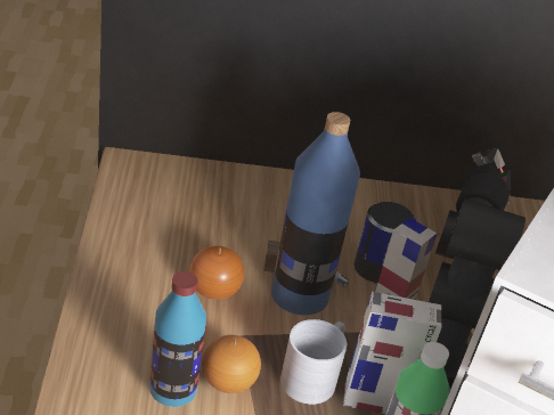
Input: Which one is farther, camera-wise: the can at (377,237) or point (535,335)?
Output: the can at (377,237)
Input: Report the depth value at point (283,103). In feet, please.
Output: 5.1 feet
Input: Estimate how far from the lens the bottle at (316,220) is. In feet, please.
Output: 4.1 feet
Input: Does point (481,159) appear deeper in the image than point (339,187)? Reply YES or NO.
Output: YES
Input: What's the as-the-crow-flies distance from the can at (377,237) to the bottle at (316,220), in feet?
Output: 0.5 feet
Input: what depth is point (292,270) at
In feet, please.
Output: 4.3 feet
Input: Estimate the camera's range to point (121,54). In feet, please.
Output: 5.0 feet
